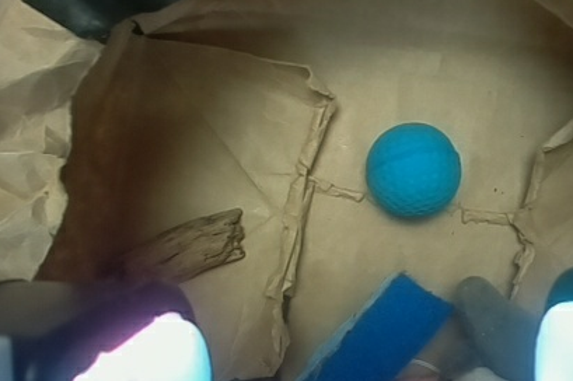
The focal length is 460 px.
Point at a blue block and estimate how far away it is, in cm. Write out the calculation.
Position in the image: (373, 348)
Endpoints: (343, 324), (397, 375)
Span in the image = sqrt((397 - 343)^2 + (375 - 324)^2) = 74 px
True span ≈ 3.1 cm
Depth = focal length * true span / span in the image = 460 * 3.1 / 74 = 19.3 cm
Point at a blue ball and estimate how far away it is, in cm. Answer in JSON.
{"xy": [415, 171], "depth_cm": 19.3}
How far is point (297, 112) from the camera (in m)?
0.22
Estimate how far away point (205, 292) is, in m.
0.21
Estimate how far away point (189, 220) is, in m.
0.21
